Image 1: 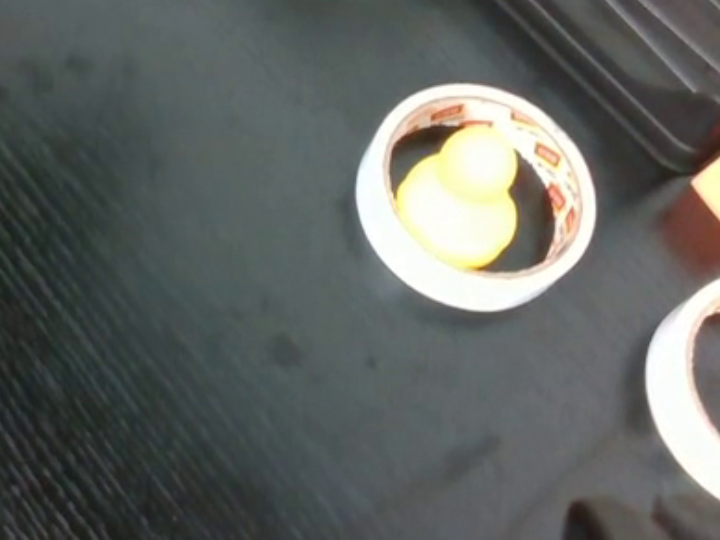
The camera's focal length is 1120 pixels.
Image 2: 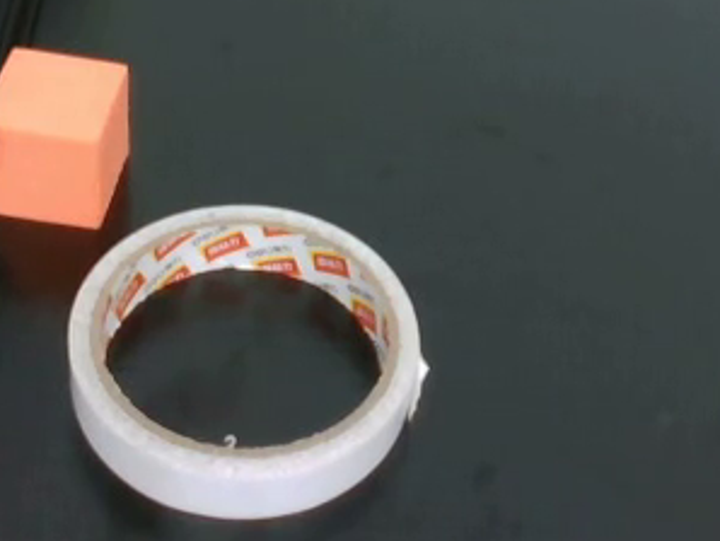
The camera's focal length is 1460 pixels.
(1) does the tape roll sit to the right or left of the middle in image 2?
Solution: left
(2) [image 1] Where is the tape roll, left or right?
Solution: right
